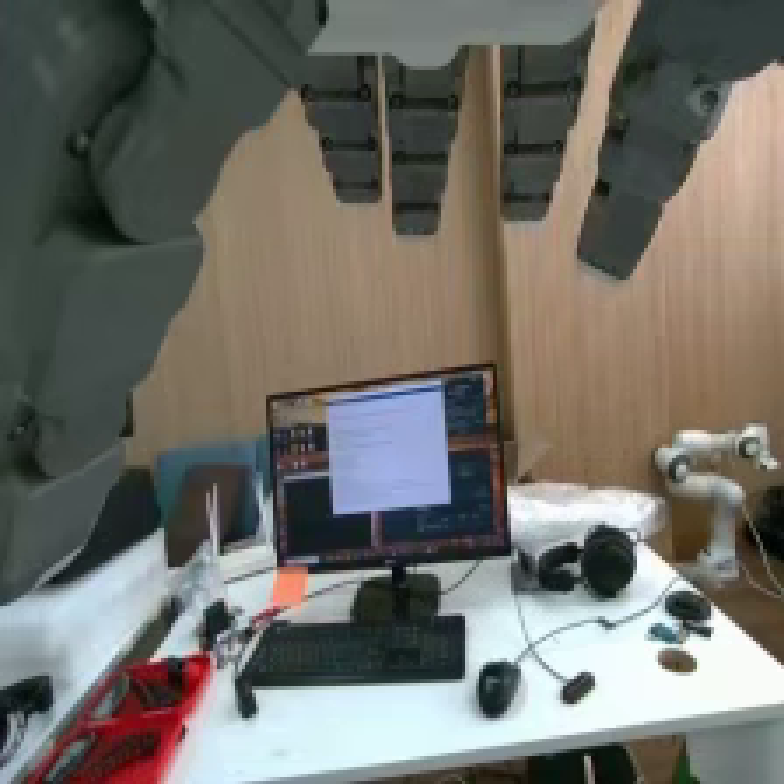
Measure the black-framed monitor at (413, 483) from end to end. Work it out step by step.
Physical size ~ 53.0 cm
Edges: (273, 494), (503, 477)
Size in pixels = sqrt((503 - 273)**2 + (494 - 477)**2) = 231 px
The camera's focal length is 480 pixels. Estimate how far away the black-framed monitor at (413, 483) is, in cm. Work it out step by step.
Depth = focal length * physical size / size in pixels = 480 * 53.0 / 231 = 110.1 cm
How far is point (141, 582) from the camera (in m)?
1.236
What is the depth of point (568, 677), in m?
0.821
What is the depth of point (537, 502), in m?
1.121
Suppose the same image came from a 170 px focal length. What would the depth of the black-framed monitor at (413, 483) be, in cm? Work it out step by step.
Depth = focal length * physical size / size in pixels = 170 * 53.0 / 231 = 39.0 cm
